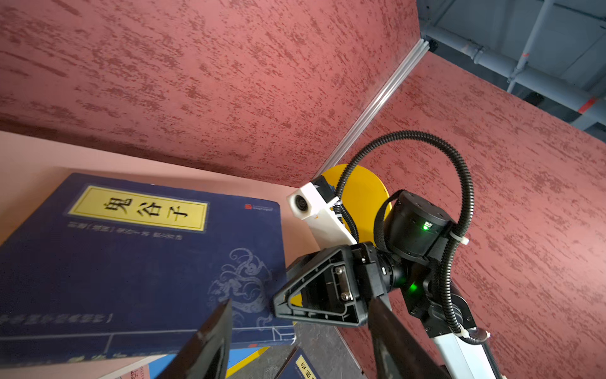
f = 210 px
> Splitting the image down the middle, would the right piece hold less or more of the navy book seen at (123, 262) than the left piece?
less
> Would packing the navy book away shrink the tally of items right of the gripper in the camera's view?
no
